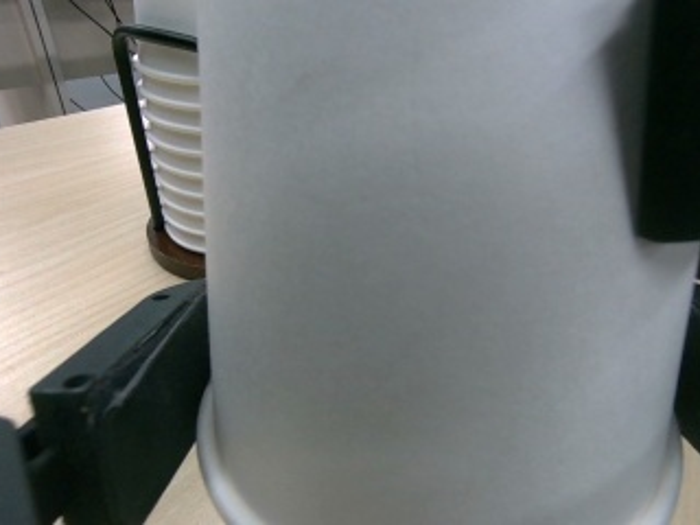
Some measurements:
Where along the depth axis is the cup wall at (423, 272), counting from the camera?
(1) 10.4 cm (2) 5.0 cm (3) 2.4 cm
2
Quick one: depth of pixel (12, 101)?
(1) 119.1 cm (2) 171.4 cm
1
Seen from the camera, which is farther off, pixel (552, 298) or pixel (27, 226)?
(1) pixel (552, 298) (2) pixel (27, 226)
2
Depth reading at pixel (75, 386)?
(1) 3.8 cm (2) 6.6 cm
2
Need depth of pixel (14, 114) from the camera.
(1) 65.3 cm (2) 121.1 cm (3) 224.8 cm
2
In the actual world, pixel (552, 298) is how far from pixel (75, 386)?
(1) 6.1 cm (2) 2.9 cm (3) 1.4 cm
1
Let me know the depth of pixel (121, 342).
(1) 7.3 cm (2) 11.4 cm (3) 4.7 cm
1
